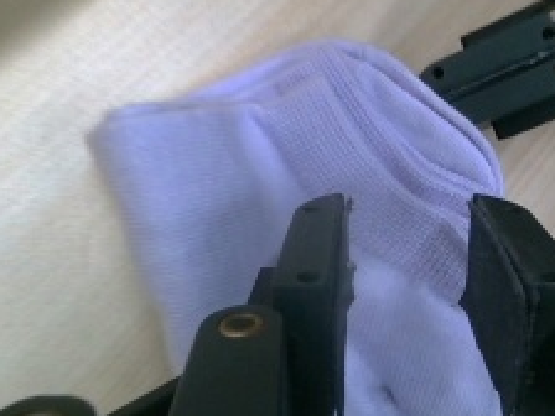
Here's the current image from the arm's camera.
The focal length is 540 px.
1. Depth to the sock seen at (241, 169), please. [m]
About 0.118 meters
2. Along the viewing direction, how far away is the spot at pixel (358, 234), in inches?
About 4.5 inches
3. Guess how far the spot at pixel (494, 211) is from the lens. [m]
About 0.085 meters
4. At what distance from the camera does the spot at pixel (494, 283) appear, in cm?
About 7.7 centimeters
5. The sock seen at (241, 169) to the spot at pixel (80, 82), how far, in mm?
About 43 millimeters
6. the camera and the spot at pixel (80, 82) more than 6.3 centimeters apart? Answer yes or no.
Yes
